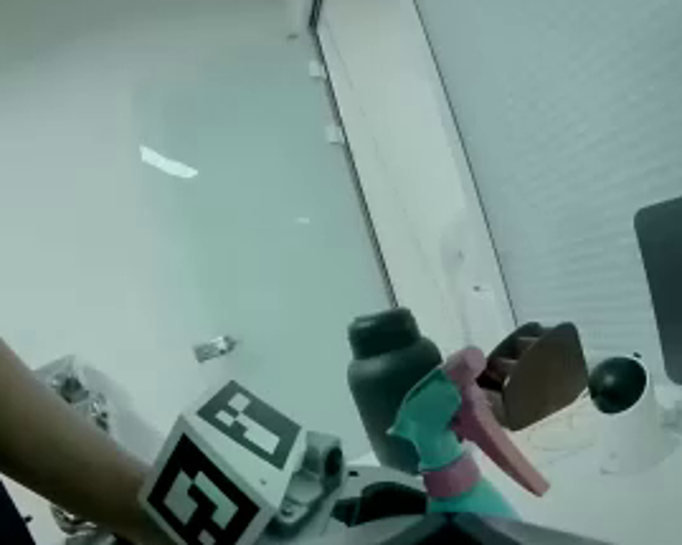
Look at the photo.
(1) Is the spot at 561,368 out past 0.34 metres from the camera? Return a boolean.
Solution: True
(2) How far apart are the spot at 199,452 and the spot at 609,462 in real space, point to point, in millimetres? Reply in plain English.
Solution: As the crow flies, the spot at 199,452 to the spot at 609,462 is 357 millimetres.
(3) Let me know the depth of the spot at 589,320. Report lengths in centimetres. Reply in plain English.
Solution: The camera sees the spot at 589,320 at a depth of 53.7 centimetres.
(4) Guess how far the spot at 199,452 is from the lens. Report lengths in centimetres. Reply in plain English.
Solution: The spot at 199,452 lies at roughly 16.6 centimetres from the camera.
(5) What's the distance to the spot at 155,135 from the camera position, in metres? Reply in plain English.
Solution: Along the camera's viewing axis, the spot at 155,135 is 1.824 metres out.
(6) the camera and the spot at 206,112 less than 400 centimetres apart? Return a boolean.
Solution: True
